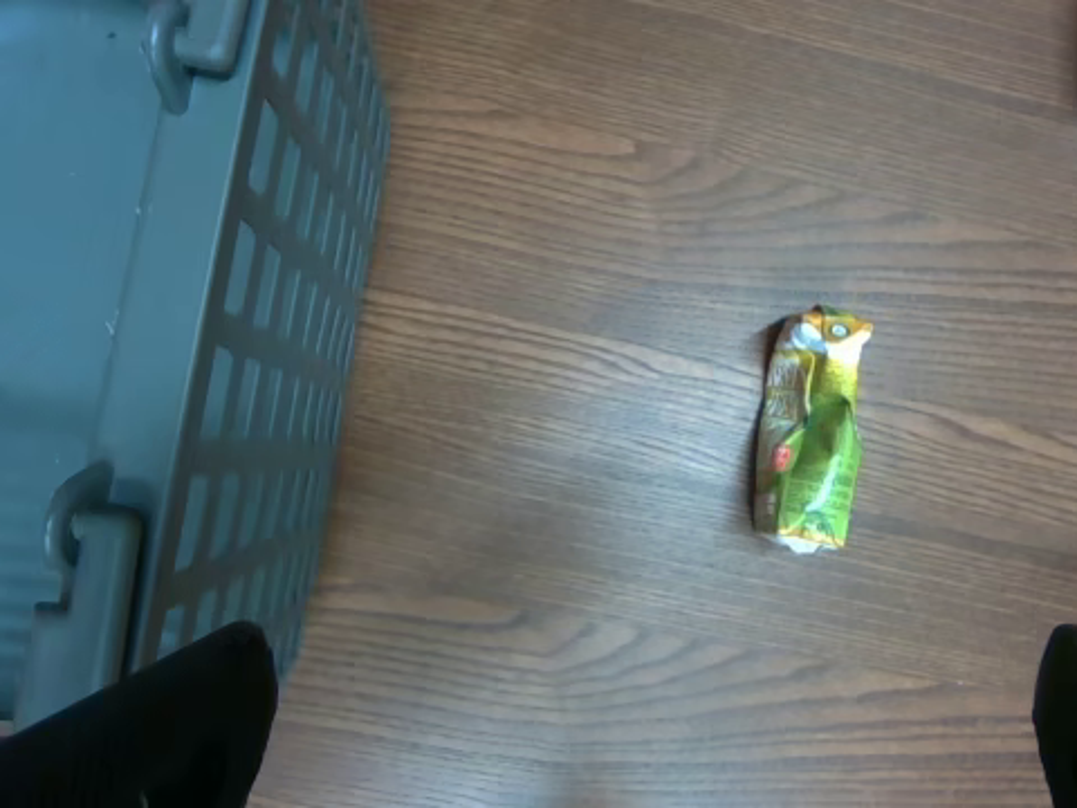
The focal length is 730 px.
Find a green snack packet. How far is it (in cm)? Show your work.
Location: (808, 445)
Opposite edges: (800, 553), (821, 307)
Size in the image = √((821 − 800)² + (553 − 307)²) = 247 px
Real size ≈ 13.6 cm
Depth = focal length × real size ÷ size in the image = 730 × 13.6 ÷ 247 = 40.2 cm
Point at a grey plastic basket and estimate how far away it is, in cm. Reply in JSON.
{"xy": [144, 272], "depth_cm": 17.6}
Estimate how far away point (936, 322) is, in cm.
45.3
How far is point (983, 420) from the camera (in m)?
0.452
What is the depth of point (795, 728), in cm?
42.5
